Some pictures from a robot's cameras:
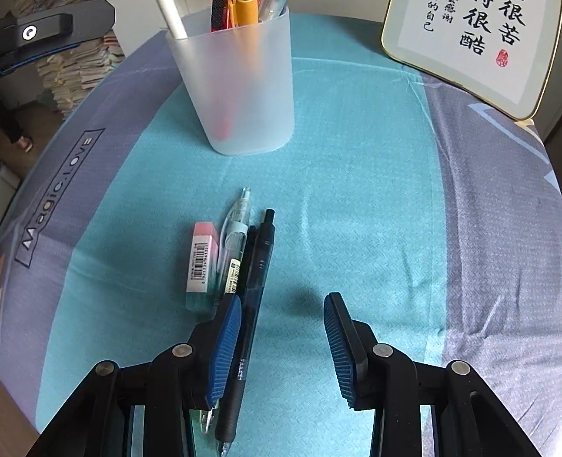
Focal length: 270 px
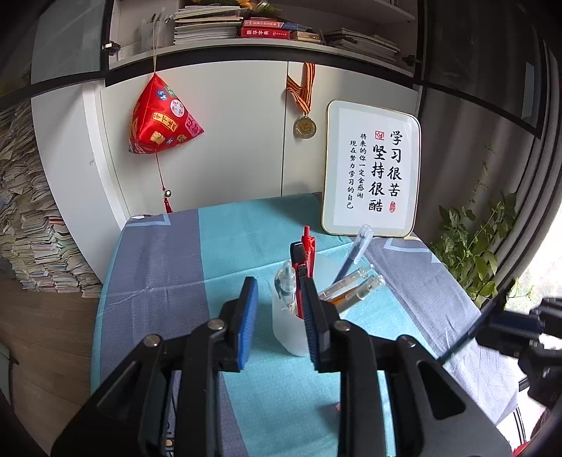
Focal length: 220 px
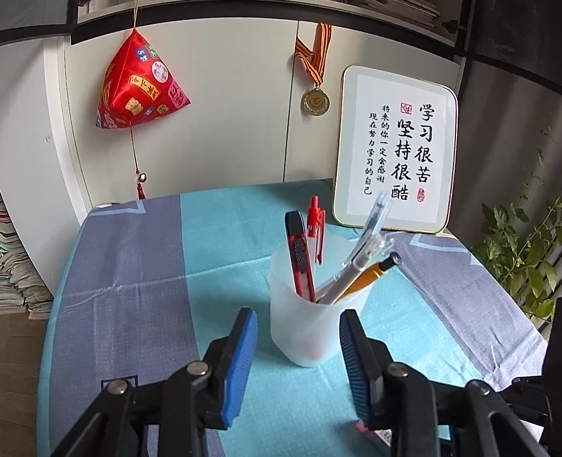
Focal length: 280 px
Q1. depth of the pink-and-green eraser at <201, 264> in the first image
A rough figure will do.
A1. 136 millimeters.

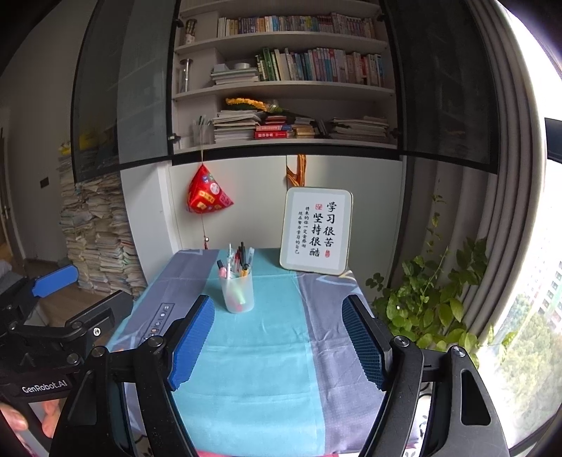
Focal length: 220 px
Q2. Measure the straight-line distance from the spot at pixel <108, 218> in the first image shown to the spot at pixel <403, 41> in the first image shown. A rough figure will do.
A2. 333 millimeters.

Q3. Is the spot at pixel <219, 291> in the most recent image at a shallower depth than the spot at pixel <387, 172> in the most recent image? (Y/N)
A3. Y.

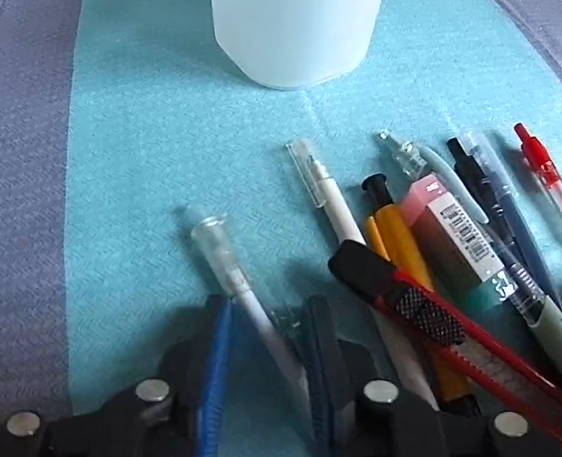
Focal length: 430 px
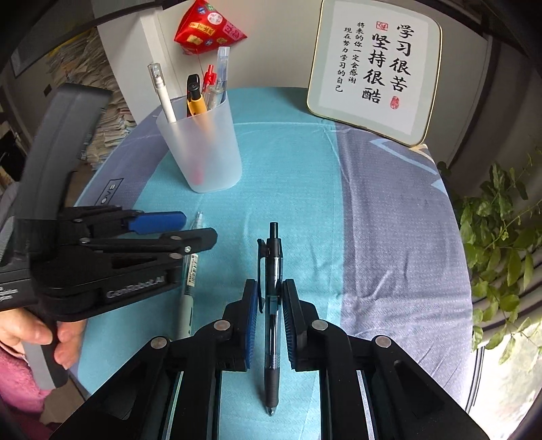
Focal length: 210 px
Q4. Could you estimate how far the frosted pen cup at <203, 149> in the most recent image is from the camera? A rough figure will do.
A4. 175 millimeters.

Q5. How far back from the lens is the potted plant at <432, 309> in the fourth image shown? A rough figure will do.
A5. 556 millimeters.

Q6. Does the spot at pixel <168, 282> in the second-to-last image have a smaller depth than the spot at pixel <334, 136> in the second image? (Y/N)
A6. Y.

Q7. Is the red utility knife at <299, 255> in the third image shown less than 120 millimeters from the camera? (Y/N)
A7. N.

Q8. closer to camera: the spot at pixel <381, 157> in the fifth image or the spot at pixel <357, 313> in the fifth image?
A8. The spot at pixel <357, 313> in the fifth image.

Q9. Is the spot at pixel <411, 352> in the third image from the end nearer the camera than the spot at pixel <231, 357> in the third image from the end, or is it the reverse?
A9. The spot at pixel <411, 352> in the third image from the end.

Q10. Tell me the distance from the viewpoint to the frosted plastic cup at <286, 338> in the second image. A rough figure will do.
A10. 198 millimeters.

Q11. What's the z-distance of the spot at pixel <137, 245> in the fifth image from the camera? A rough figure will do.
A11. 138 millimeters.

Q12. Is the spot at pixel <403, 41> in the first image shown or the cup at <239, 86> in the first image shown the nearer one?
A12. The cup at <239, 86> in the first image shown.

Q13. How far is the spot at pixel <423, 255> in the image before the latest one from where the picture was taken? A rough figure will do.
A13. 134 millimeters.

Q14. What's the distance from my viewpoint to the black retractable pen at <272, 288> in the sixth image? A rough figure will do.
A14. 115 millimeters.

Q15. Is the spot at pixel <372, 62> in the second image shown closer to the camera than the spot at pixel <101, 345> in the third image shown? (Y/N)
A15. N.

